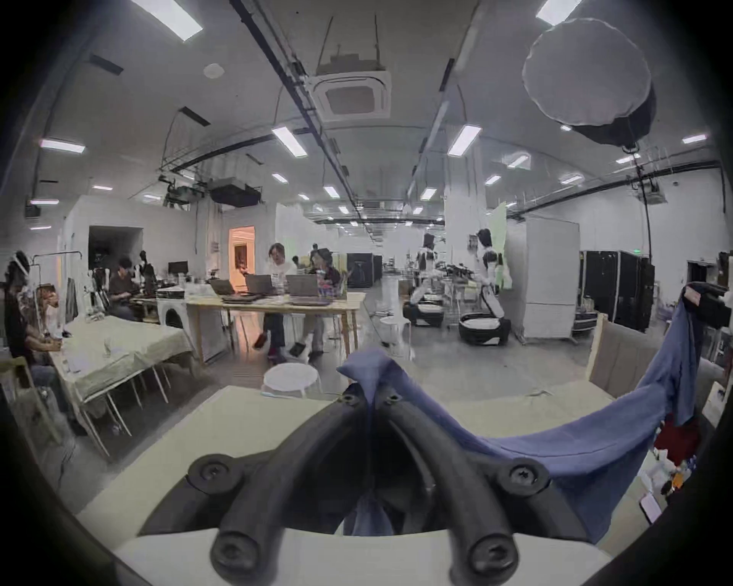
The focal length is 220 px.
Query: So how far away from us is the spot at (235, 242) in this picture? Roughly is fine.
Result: roughly 639 cm
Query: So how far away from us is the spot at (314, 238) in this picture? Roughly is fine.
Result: roughly 823 cm
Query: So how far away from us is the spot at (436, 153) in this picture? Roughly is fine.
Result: roughly 575 cm
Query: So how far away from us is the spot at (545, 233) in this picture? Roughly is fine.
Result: roughly 226 cm
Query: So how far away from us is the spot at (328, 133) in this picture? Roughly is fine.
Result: roughly 523 cm
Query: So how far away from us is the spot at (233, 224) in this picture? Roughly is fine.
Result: roughly 624 cm
